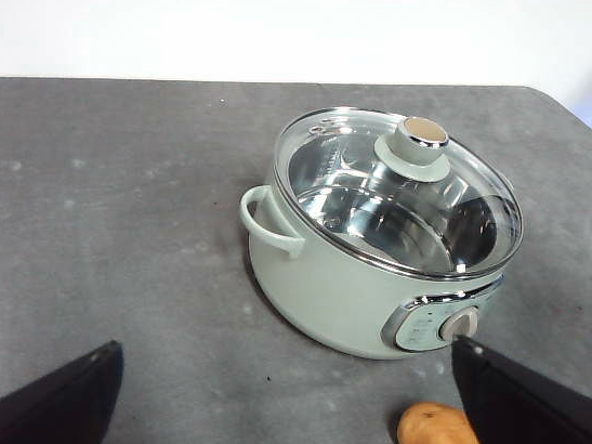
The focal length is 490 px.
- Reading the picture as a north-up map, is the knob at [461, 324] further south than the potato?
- no
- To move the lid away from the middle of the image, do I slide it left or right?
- right
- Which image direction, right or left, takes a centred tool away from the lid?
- left
